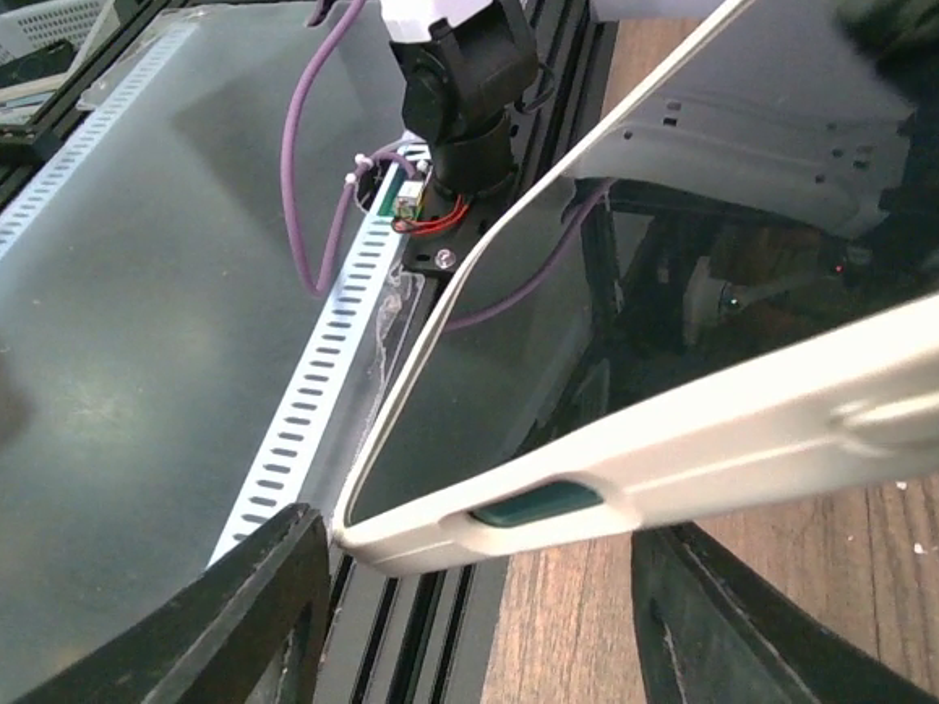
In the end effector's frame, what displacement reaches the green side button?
0.006 metres to the right, 0.031 metres up, 0.025 metres back
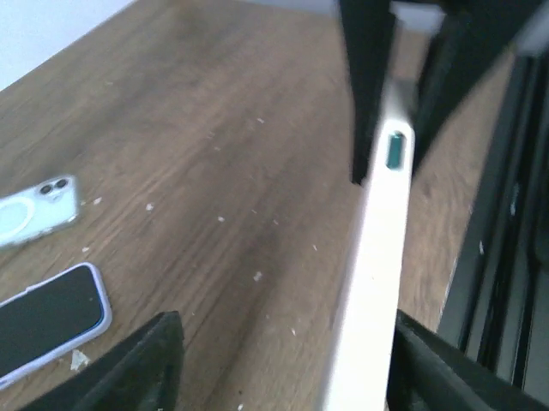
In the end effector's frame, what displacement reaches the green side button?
0.040 metres to the right, 0.045 metres up, 0.043 metres forward
